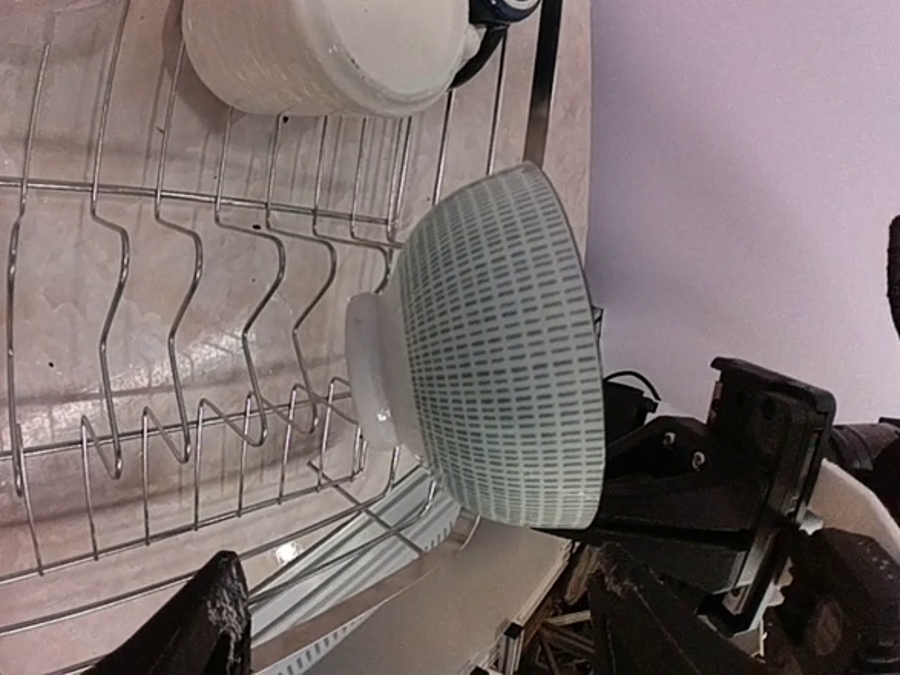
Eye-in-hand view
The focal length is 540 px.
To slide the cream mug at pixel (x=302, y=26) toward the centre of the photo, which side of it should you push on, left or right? Left.
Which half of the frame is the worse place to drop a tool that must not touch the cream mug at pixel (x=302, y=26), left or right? Left.
